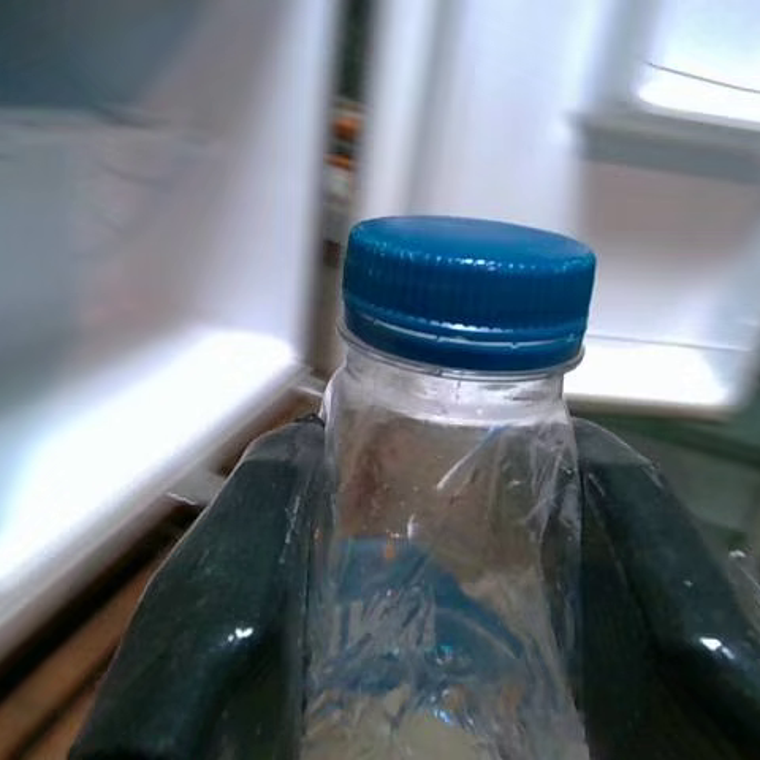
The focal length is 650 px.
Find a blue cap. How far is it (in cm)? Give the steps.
Location: (445, 292)
Endpoints: (344, 278), (587, 309)
Size in the image = √((587 − 344)² + (309 − 278)²) = 245 px
Physical size ≈ 2.8 cm
Distance from the camera = focal length × physical size ÷ size in the image = 650 × 2.8 ÷ 245 = 7.4 cm
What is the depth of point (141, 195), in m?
0.531
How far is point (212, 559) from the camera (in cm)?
6.3
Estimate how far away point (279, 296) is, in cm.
54.3
